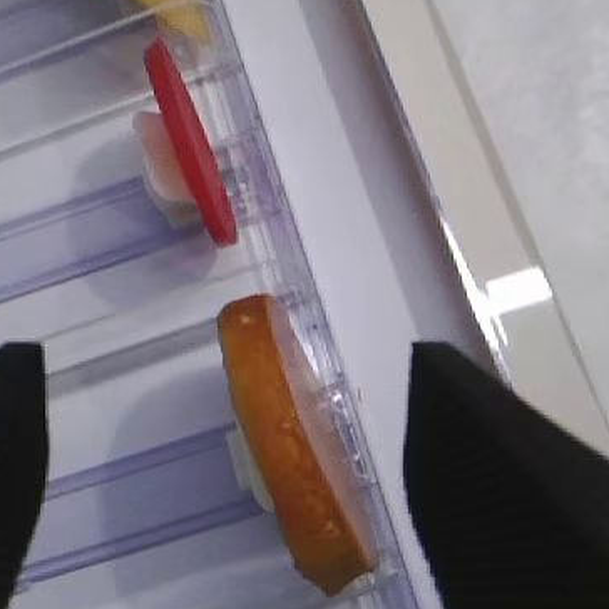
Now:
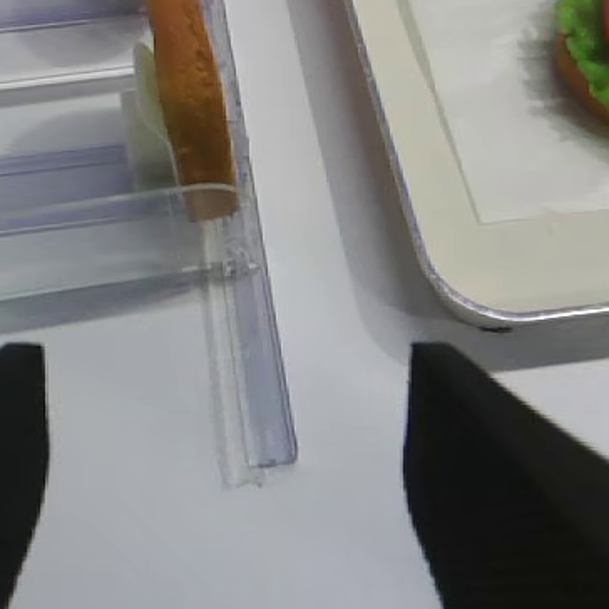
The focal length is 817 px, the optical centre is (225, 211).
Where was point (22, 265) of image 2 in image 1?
[158, 587]
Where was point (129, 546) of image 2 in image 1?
out of view
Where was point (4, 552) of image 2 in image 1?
on the gripper
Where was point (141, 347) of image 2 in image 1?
out of view
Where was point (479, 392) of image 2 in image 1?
on the gripper
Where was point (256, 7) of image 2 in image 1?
[331, 200]
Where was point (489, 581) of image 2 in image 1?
on the gripper
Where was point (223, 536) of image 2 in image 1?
out of view
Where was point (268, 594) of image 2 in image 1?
out of view
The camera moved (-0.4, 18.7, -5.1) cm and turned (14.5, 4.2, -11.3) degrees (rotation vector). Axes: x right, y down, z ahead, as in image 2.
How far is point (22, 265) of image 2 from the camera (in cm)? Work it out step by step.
Match in image 1: (158, 587)
Lens distortion: small
Corrected for the turn = (158, 587) rotated by (-14.5, -4.2, 11.3) degrees = (-28, 851)
Shift in y = 851 − 265 = 586 px
Pixels from centre = 851 − 211 = 640 px
Depth = (focal length × move down − pixels from centre × move ahead) ÷ shift = (817 × 18.7 − 640 × (-5.1)) ÷ 586 = (15277.9 − (-3264)) ÷ 586 = 18541.9 ÷ 586 = 31.6 cm
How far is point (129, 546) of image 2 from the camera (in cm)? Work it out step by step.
Match in image 1: out of view, so can't triangulate
Depth by eye ≈ 26.0 cm
